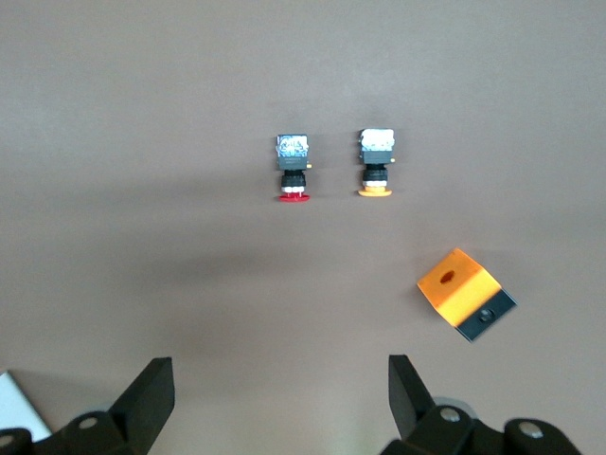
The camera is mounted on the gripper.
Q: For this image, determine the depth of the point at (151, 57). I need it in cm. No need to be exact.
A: I'd estimate 41 cm.
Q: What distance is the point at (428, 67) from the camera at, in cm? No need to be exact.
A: Roughly 41 cm.
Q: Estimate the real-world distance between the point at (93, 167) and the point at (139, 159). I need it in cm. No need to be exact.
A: 6 cm or so.
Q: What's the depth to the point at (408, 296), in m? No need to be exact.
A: Close to 0.49 m.
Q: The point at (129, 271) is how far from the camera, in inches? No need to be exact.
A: Approximately 19 in.
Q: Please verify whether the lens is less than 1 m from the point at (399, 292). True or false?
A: True.
